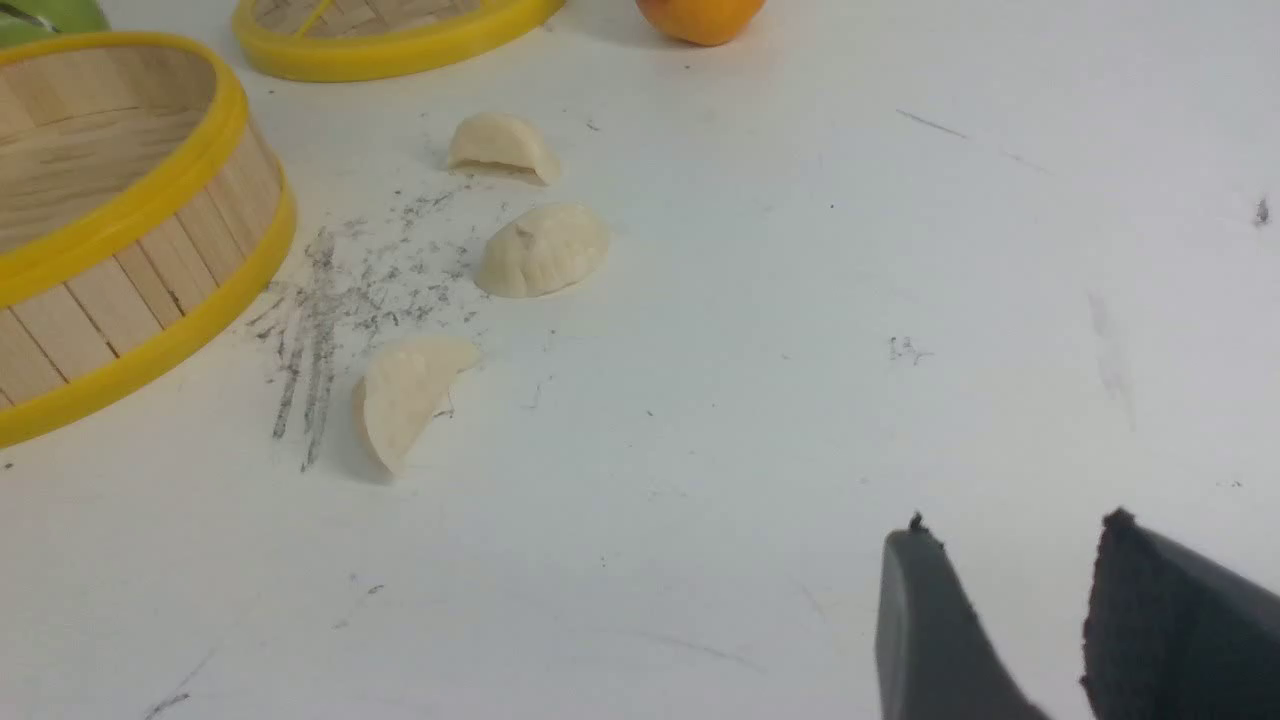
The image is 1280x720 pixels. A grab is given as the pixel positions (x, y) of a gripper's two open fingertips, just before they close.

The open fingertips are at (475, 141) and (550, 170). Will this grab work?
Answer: No

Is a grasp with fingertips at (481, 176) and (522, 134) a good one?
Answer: Yes

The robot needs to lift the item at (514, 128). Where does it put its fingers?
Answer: [[475, 184], [545, 128]]

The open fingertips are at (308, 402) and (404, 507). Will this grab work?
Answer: No

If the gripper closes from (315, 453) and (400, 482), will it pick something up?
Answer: No

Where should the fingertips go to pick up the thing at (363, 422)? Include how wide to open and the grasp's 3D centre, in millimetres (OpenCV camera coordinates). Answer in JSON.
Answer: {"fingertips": [[358, 370], [464, 464]], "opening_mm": 69, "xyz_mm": [-86, 13, 312]}

